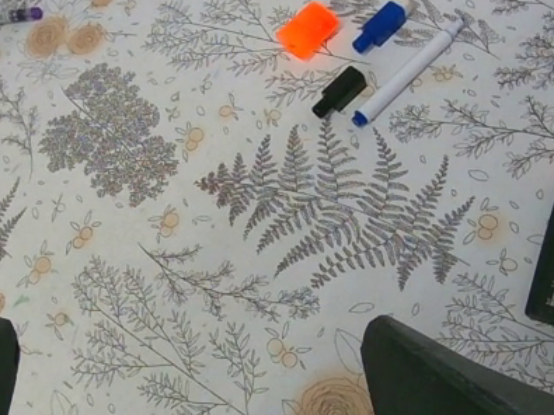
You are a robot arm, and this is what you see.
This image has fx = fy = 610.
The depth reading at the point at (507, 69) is 35.6 cm.
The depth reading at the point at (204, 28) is 43.1 cm.
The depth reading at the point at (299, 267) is 33.8 cm.
